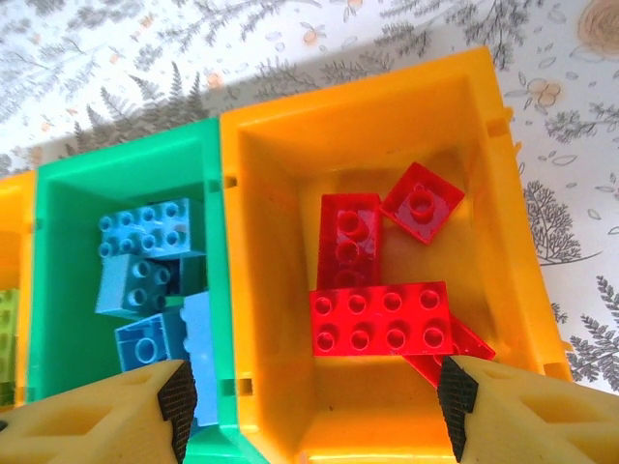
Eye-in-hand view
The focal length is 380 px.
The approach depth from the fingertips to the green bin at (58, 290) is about 10.5 cm.
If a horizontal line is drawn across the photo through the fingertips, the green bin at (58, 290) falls above it.
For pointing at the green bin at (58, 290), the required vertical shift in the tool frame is down.
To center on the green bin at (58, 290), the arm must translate left.
